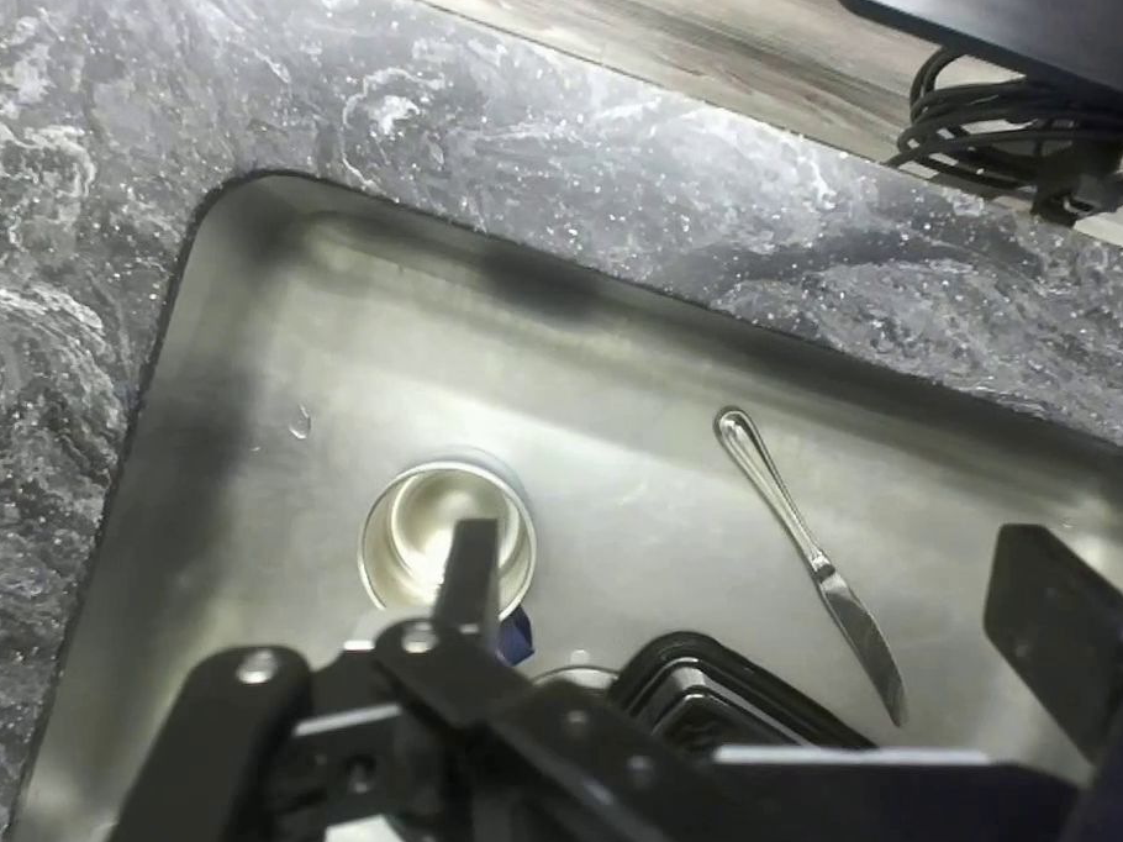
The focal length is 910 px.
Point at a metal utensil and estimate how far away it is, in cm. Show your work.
Pixel: (734, 425)
Edge pixels: (723, 410), (905, 704)
Span in pixels = sqrt((905 - 723)^2 + (704 - 410)^2) = 346 px
Physical span ≈ 21.9 cm
Depth = focal length * physical span / span in pixels = 910 * 21.9 / 346 = 57.6 cm
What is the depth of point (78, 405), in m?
0.388
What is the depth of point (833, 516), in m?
0.555
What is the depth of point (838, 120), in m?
1.179
